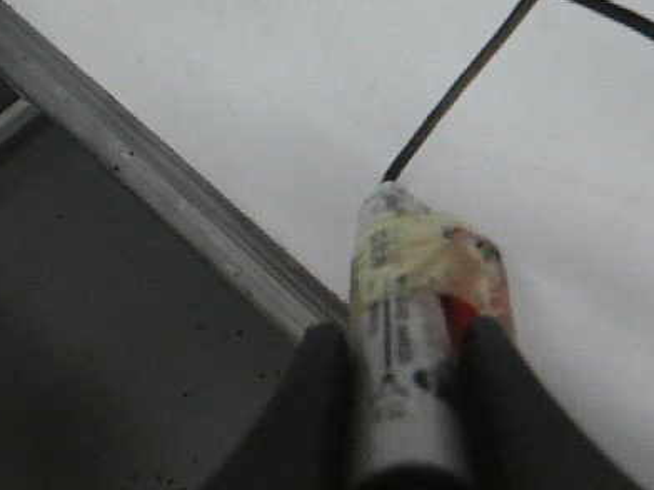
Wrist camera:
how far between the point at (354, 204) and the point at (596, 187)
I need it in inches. 2.6 inches
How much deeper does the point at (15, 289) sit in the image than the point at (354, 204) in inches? 40.9 inches
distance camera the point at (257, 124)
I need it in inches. 8.9 inches
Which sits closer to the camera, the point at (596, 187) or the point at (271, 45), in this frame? The point at (596, 187)
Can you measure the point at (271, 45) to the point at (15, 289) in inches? 44.4 inches
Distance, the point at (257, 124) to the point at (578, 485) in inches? 6.5 inches
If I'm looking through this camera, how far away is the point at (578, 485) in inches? 3.0 inches
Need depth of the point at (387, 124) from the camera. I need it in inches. 8.0 inches
